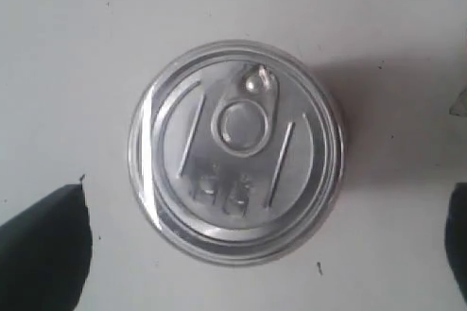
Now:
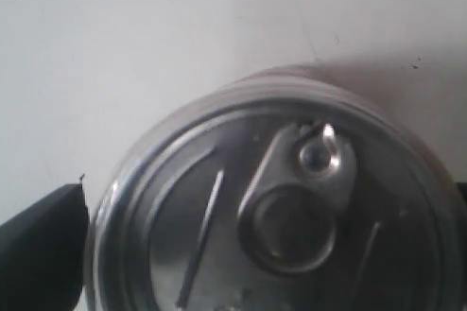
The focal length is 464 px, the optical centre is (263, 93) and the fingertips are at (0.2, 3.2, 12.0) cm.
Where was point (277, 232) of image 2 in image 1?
[235, 129]
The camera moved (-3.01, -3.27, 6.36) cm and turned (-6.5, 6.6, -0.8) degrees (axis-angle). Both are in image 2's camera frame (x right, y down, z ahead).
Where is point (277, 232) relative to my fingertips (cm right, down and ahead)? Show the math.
Match in image 1: (235, 129)
Lens distortion: small
Corrected for the turn = (235, 129) rotated by (6.5, -6.6, 0.8) degrees = (181, 76)
Disparity in y = 76 - 232 = -156 px
Pixels from centre = 76 - 93 = -17 px
Depth = (focal length * move down - pixels from centre * move ahead) / disparity = (464 * (-3.27) - (-17) * 6.36) / (-156) = (-1517.28 - (-108.12)) / (-156) = -1409.16 / (-156) = 9.0 cm
Right of the camera = (x - centre x) * depth / focal length = (277 - 263) * 9.0 / 464 = 0.3 cm
Down from the camera = (y - centre y) * depth / focal length = (232 - 93) * 9.0 / 464 = 2.7 cm
Offset = (right, down, depth) - fingertips = (0.3, 2.7, 9.0) - (0.2, 3.2, 12.0) = (0.1, -0.5, -3.0) cm
Between the fingers? maybe
